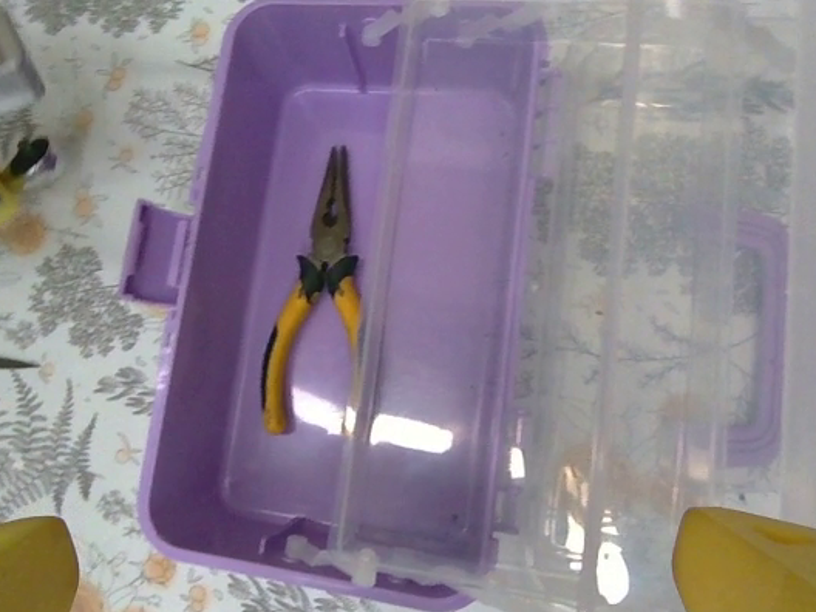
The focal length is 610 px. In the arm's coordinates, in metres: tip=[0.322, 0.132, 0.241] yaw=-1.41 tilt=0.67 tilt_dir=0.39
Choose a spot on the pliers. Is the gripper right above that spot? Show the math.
Pliers: pixel (314, 294)
Going straight down, the gripper lands at: (449, 469)
Error right in the image: about -0.067 m
Error up in the image: about 0.093 m
Image right, in the arm's axes = (cos(yaw), sin(yaw)) = (cos(-1.41), sin(-1.41)) = (0.160, -0.987)
Image up, in the arm's axes = (-sin(yaw), cos(yaw)) = (0.987, 0.160)
Move = error right * image right + error up * image up = -0.067 * (0.160, -0.987) + 0.093 * (0.987, 0.160) = (0.081, 0.081) m
Goal = tip + move = (0.322, 0.132) + (0.081, 0.081) = (0.403, 0.213) m
Length of the move = sqrt(0.081^2 + 0.081^2) = 0.115 m
Lined up (within 0.02 m)? 0.115 >= 0.02, so no
